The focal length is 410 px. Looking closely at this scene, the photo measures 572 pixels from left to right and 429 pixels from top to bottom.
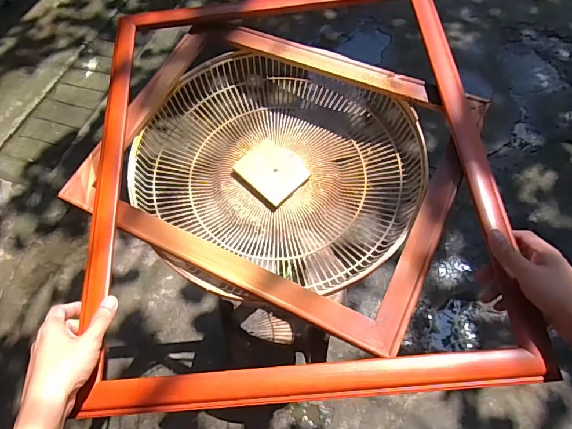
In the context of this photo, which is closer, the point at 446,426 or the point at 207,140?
the point at 207,140

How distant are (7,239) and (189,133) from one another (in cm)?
138.3

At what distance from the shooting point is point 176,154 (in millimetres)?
699

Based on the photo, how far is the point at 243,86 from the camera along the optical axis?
0.748 meters

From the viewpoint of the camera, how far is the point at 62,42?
2.326 meters

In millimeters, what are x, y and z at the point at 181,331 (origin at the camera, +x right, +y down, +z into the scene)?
(-369, 412, 1447)

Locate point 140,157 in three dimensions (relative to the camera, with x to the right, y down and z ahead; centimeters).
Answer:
(-23.6, -9.3, 66.2)

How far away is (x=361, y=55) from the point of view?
2.223 metres

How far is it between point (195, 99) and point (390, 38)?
5.634 feet

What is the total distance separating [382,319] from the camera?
49.8 centimetres

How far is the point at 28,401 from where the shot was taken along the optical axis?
0.380 m

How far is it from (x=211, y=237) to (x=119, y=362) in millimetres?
1024

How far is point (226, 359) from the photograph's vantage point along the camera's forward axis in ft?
4.440

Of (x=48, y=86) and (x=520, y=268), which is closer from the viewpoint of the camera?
(x=520, y=268)

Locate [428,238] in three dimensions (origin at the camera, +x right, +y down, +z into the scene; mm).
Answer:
(181, 31, 535)

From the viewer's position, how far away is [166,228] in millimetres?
563

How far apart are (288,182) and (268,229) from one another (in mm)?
80

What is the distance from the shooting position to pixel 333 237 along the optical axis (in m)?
0.631

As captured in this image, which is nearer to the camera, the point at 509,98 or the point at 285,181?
the point at 285,181

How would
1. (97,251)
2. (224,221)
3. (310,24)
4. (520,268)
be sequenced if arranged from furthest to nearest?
(310,24) → (224,221) → (97,251) → (520,268)

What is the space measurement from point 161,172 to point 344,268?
33.5 cm

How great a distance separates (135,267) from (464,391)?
122.0cm

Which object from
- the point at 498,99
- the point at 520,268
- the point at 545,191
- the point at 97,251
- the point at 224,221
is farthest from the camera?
the point at 498,99
